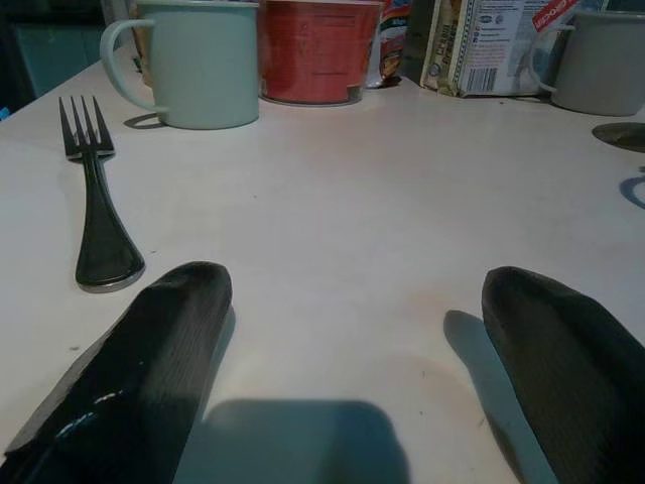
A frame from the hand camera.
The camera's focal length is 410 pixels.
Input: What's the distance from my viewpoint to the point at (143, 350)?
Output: 0.07 m
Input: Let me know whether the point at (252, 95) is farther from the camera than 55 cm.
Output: no
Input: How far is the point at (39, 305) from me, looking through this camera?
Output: 0.13 m
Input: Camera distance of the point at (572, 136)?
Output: 0.32 m
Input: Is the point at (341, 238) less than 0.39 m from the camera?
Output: yes
